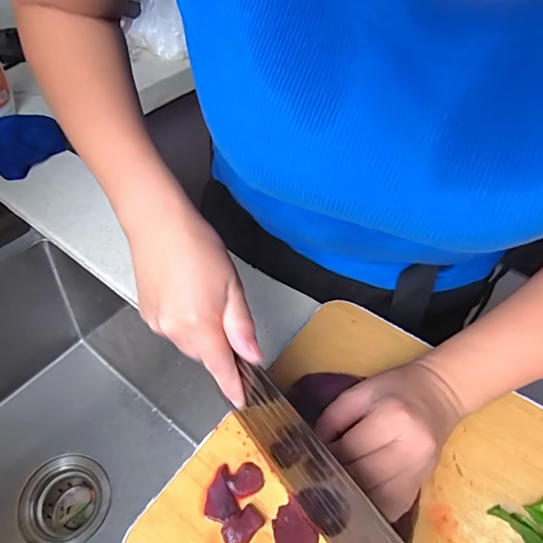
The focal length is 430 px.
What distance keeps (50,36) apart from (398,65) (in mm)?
243

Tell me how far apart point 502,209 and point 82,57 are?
0.279m

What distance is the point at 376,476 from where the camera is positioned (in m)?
0.270

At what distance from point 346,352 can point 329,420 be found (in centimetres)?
8.5

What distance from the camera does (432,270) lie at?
0.395 m

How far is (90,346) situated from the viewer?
1.987ft

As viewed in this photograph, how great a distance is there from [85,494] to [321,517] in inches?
14.77

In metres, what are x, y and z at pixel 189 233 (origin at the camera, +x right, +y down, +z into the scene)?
(-0.054, -0.024, 0.275)

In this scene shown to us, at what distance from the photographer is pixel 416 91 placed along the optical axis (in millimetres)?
192

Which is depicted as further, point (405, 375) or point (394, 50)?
point (405, 375)

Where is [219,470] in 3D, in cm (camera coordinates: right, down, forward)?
(-3.9, 14.8, 30.5)

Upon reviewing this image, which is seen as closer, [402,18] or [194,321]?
[402,18]

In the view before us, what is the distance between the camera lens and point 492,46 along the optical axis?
0.180 meters

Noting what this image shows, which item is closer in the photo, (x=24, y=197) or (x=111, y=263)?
(x=111, y=263)

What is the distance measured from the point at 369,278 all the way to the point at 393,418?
155 mm

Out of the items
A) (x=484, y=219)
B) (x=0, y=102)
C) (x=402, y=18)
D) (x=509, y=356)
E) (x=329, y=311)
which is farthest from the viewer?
(x=0, y=102)

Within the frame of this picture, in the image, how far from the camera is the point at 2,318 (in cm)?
52.0

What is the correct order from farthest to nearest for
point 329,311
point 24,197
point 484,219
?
point 24,197 → point 329,311 → point 484,219

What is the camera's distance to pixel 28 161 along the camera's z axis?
1.779ft

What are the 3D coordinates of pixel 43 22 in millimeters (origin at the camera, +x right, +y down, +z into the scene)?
(-159, -172, 292)

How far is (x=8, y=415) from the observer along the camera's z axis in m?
0.543

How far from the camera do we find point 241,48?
0.686ft

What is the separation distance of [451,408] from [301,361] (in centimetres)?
11.8
